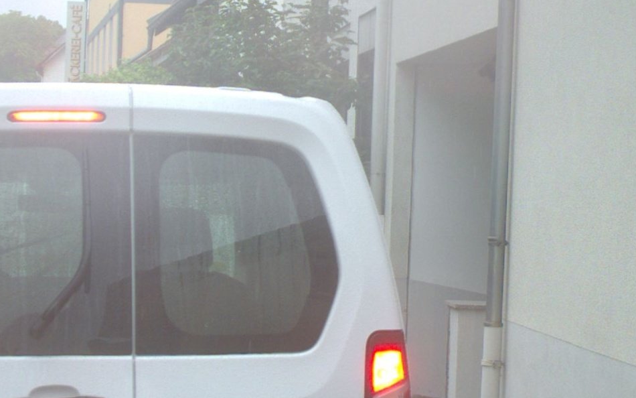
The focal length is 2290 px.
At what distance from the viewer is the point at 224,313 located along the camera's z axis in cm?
563

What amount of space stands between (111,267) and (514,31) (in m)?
9.46

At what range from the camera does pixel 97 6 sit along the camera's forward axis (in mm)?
73196

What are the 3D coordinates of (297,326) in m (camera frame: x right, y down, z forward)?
(-0.05, 0.31, 5.56)

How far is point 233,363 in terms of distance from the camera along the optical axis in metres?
5.49

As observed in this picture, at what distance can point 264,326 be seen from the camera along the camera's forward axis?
5530 millimetres

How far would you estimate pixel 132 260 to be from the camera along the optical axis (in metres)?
5.48

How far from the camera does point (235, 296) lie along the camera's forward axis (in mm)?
5520

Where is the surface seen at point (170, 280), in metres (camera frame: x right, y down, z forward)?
(-0.36, 0.19, 5.54)

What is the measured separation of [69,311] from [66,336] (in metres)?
0.06

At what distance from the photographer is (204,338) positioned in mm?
5589

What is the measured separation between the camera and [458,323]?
19596 millimetres

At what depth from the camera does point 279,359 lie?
5.59 meters

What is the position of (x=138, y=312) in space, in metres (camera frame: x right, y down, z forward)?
(-0.44, 0.27, 5.55)
